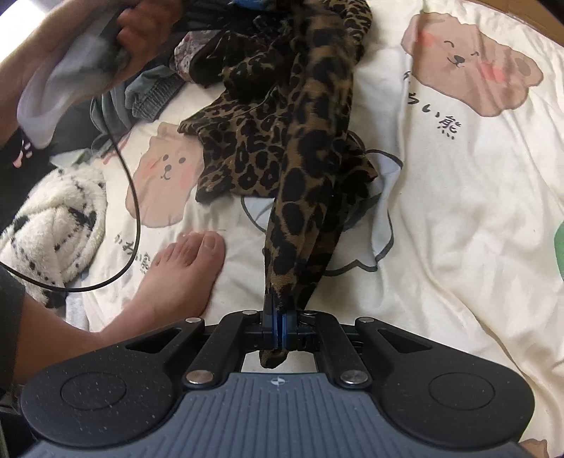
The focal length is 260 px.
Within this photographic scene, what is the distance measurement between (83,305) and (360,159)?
43.9cm

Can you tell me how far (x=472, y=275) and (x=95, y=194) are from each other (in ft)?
1.739

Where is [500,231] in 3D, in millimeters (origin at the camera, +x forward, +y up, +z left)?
(133, 6, -151)

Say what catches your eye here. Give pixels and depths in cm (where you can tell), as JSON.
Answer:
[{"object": "leopard-print garment", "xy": [296, 141]}, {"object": "bear-print bed sheet", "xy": [458, 211], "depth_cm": 15.2}]

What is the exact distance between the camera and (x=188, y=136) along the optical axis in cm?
34.8

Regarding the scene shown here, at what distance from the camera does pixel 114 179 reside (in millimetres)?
415

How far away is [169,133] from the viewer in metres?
0.379

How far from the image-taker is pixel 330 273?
0.176 meters

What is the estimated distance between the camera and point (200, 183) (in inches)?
10.76

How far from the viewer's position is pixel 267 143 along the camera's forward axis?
0.822ft

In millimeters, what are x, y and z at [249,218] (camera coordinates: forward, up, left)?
(239, 19, 30)

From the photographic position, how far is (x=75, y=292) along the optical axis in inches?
13.23

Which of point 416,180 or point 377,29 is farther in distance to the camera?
point 377,29

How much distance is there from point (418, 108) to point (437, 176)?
0.250ft

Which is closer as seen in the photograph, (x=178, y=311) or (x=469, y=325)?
(x=469, y=325)

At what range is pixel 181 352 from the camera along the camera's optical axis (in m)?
0.067

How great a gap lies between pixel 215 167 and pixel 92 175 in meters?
0.328

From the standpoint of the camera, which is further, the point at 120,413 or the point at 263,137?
the point at 263,137
